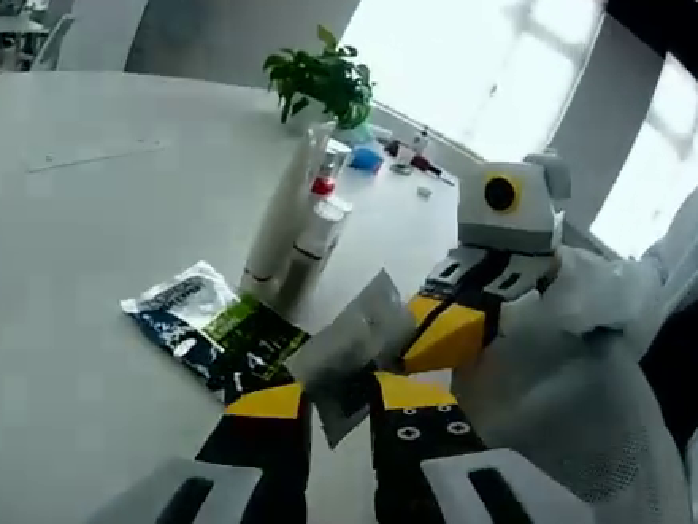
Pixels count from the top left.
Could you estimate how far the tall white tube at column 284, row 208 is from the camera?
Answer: ~10.8 inches
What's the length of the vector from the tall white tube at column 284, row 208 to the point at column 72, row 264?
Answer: ~8.5 inches
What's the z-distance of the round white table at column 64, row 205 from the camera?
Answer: ~11.0 inches
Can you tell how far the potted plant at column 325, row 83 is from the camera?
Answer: ~35.7 inches
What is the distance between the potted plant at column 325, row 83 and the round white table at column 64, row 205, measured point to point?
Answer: ~32.7 inches
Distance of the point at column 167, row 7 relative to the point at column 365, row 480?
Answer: ~153.8 inches
